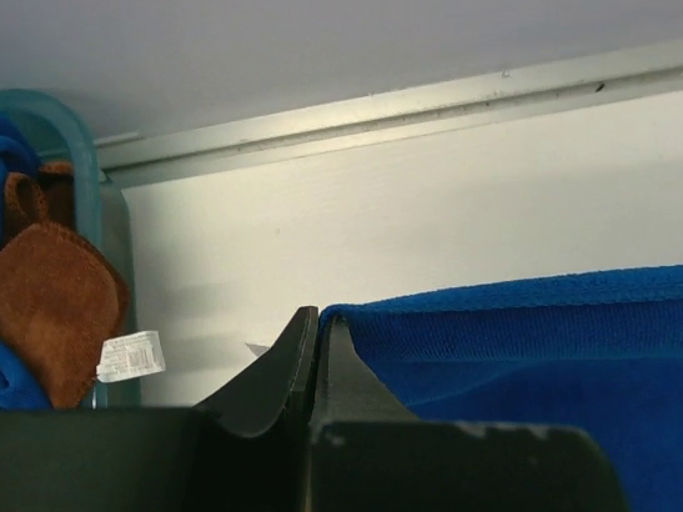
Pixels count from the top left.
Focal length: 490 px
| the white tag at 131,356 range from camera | 27.0 cm. |
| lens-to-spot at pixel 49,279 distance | 27.8 cm. |
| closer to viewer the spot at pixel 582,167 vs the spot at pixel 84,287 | The spot at pixel 84,287. |
